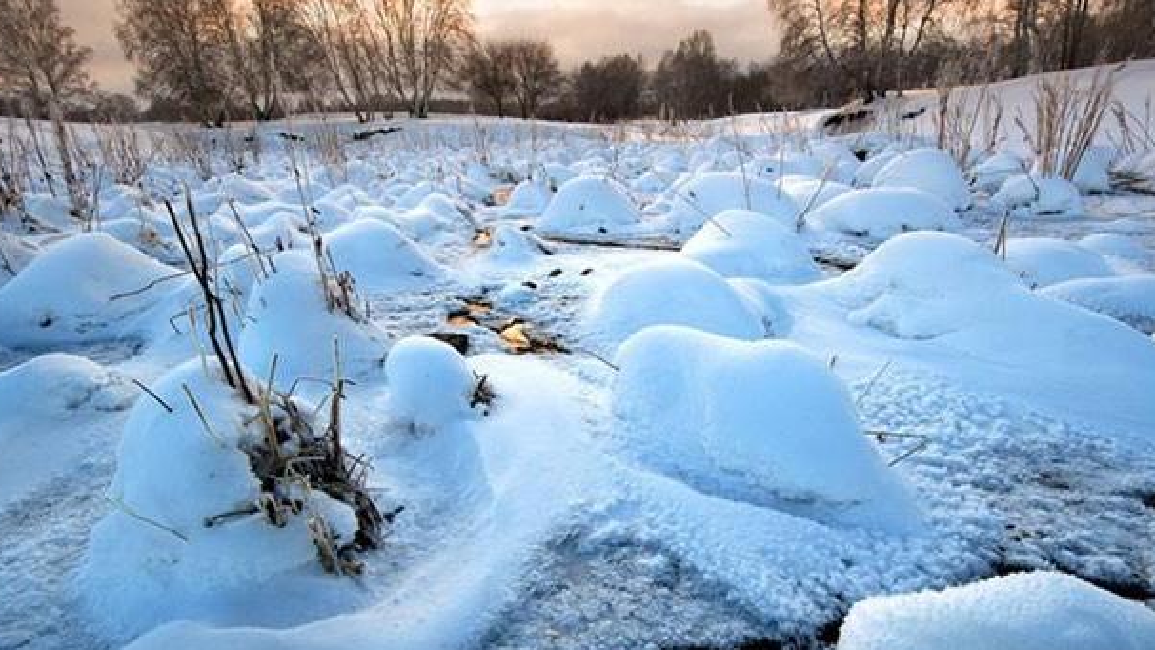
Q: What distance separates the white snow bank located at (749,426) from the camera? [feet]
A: ~5.9 feet
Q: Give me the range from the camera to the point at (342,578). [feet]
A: ~4.9 feet
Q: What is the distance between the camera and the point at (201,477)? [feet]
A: ~4.8 feet
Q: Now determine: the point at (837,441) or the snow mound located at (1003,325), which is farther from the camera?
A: the snow mound located at (1003,325)
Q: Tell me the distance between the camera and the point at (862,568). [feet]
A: ~5.1 feet
